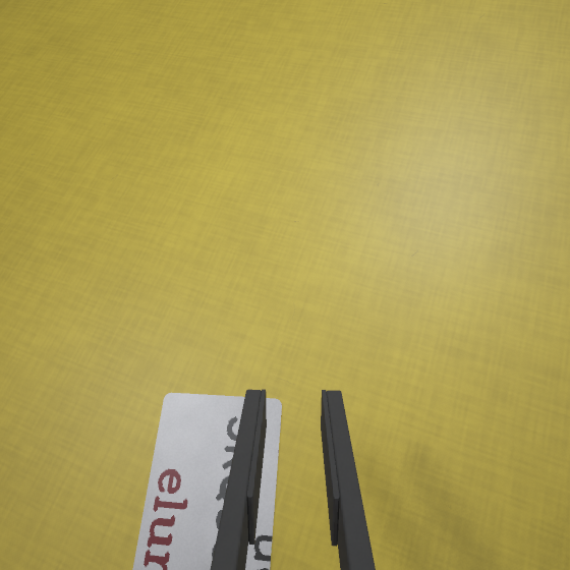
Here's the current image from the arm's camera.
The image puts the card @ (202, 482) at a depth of 17.6 cm.
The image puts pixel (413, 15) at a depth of 27.3 cm.
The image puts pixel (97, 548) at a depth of 17.1 cm.
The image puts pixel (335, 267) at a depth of 20.9 cm.
